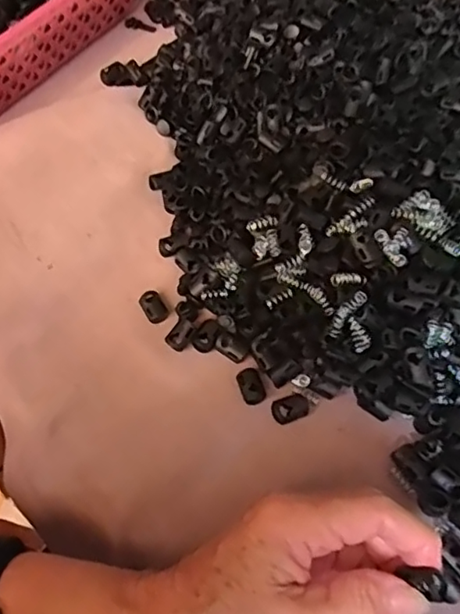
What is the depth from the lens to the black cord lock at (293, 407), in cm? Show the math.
Opposite edges: (272, 415), (309, 401)
Actual size across the view ~ 2.3 cm
Size in pixels = sqrt((309 - 272)**2 + (415 - 401)**2) = 40 px
Focal length ~ 560 px
Depth = focal length * actual size / size in pixels = 560 * 2.3 / 40 = 32.2 cm
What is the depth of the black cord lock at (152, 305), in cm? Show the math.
Opposite edges: (144, 292), (162, 321)
Actual size across the view ~ 2.2 cm
Size in pixels = sqrt((162 - 144)**2 + (321 - 292)**2) = 34 px
Depth = focal length * actual size / size in pixels = 560 * 2.2 / 34 = 36.2 cm
